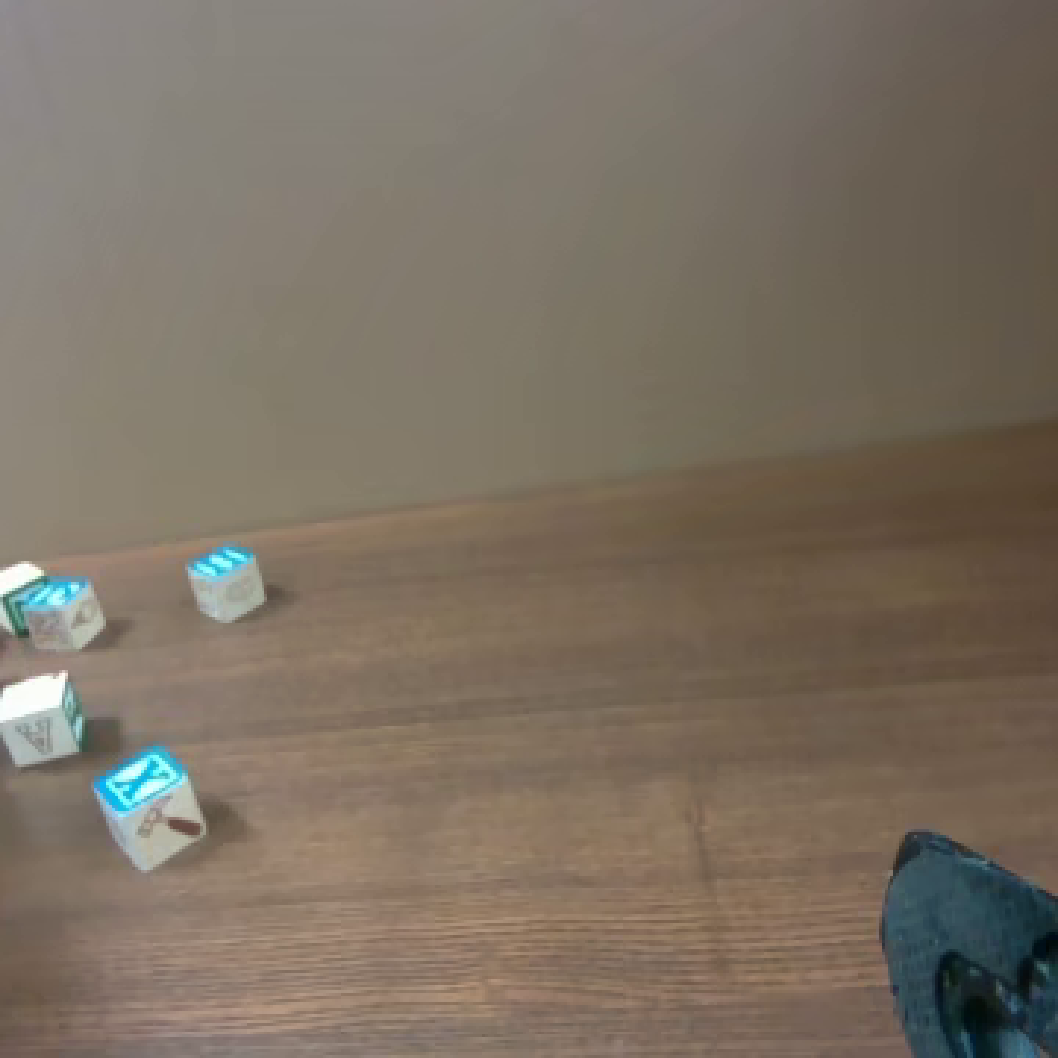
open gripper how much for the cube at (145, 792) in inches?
1.2
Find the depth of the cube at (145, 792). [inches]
14.2
